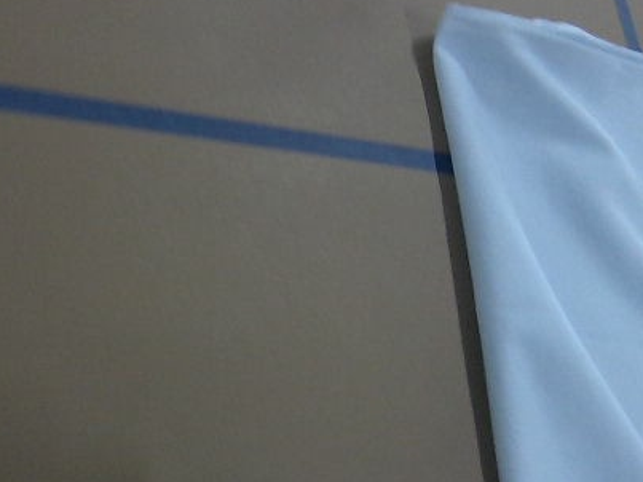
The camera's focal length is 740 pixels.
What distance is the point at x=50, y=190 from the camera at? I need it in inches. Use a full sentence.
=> The distance from the camera to the point at x=50, y=190 is 9.1 inches.
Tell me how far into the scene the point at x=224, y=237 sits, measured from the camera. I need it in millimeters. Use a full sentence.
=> The camera is separated from the point at x=224, y=237 by 253 millimeters.
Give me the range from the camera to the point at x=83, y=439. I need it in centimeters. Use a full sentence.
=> Looking through the camera, the point at x=83, y=439 is about 20.8 centimeters away.
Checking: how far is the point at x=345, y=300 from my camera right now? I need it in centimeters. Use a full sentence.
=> From where the picture was taken, the point at x=345, y=300 is about 26.6 centimeters away.
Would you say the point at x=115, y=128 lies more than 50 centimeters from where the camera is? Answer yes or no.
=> No.
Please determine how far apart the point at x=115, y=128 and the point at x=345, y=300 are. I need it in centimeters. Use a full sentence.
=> As the crow flies, the point at x=115, y=128 to the point at x=345, y=300 is 10.0 centimeters.
